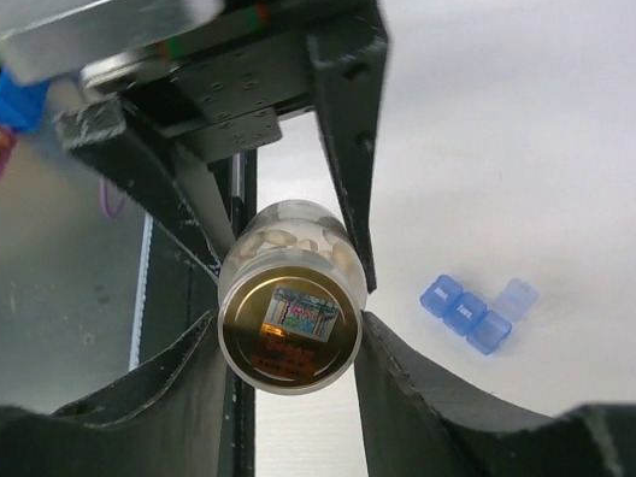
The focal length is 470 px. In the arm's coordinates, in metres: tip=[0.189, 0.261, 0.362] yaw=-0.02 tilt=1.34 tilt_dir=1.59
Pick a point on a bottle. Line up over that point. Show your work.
Bottle: at (292, 282)
Spot straight below the gripper: (290, 316)
Gap right in the image ≈ 0.005 m
Gap up in the image ≈ 0.001 m
Image right, in the arm's axes = (cos(yaw), sin(yaw)) = (cos(-0.02), sin(-0.02)) = (1.000, -0.020)
Image up, in the arm's axes = (-sin(yaw), cos(yaw)) = (0.020, 1.000)
Move = gap right * image right + gap up * image up = 0.005 * (1.000, -0.020) + 0.001 * (0.020, 1.000) = (0.005, 0.001) m
Goal = tip + move = (0.189, 0.261) + (0.005, 0.001) = (0.194, 0.262) m
Length of the move = sqrt(0.005^2 + 0.001^2) = 0.005 m
Lined up before the move (within 0.02 m)? 0.005 < 0.02, so yes
